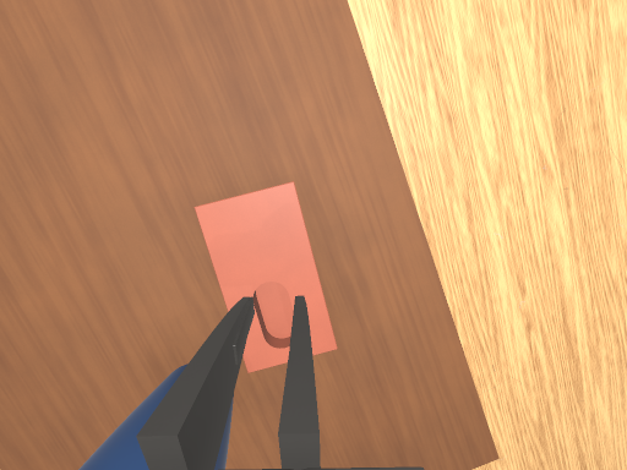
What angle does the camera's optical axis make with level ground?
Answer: 81°
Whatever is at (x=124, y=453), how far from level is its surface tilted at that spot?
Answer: 85°
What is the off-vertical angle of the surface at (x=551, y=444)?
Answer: 90°
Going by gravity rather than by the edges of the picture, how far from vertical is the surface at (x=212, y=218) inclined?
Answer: 90°
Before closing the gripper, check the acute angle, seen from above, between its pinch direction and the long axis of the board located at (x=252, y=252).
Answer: 77°
